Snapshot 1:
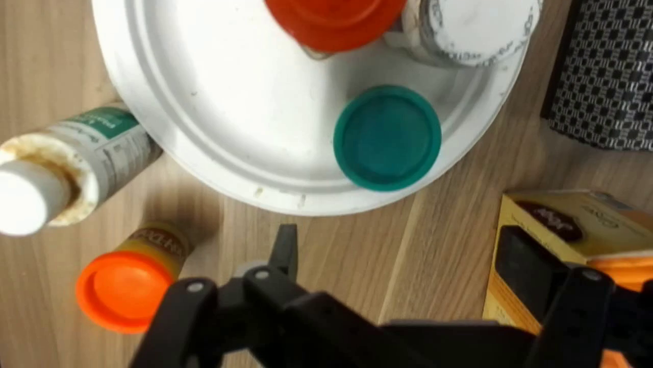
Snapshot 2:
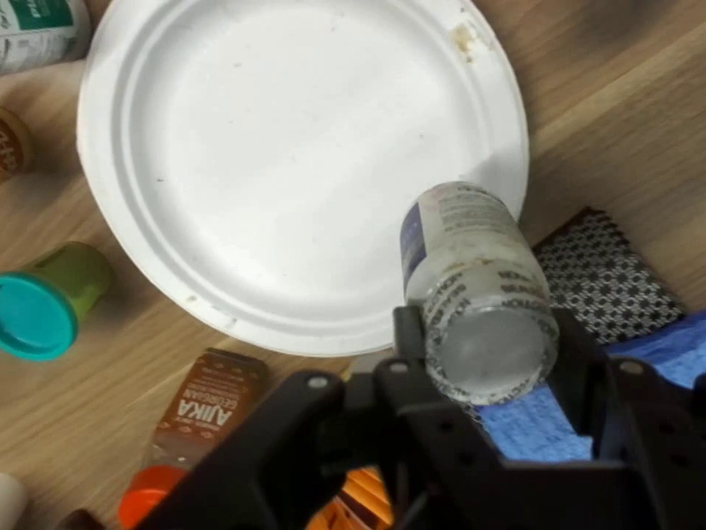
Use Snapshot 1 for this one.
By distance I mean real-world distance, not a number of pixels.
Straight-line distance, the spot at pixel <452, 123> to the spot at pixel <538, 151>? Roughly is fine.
0.07 m
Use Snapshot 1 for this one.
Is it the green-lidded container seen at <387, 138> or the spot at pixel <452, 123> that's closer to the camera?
the green-lidded container seen at <387, 138>
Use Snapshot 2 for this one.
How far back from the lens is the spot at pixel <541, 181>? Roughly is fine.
0.27 m
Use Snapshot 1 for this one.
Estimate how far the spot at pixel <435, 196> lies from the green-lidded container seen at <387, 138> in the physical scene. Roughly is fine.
0.09 m
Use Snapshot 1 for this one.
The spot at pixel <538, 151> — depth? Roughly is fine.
0.24 m
